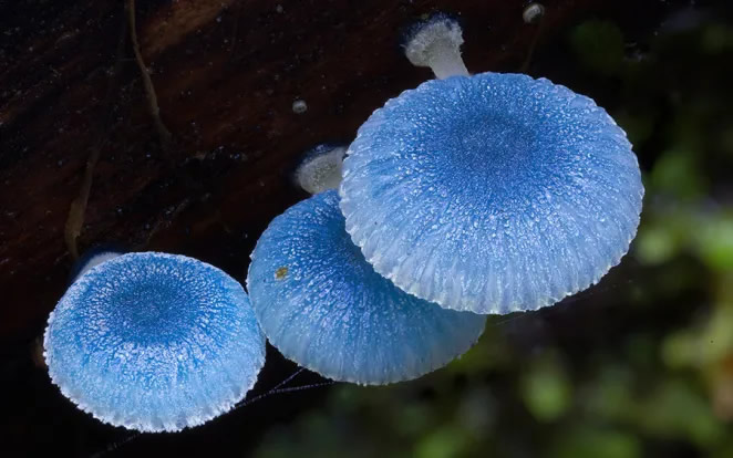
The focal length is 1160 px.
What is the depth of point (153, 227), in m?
0.059
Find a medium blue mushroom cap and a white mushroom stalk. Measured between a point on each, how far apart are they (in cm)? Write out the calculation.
Medium blue mushroom cap: at (491, 193), depth ≈ 4.5 cm
White mushroom stalk: at (437, 47), depth ≈ 5.6 cm
Offset in the image plane ≈ 0.7 cm
Depth offset = 5.6 - 4.5 = 1.1 cm
Straight-line distance = √(offset in the image plane² + depth offset²) = √(0.7² + 1.1²) = 1.3 cm
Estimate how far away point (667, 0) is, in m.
0.062
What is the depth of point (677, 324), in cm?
7.1
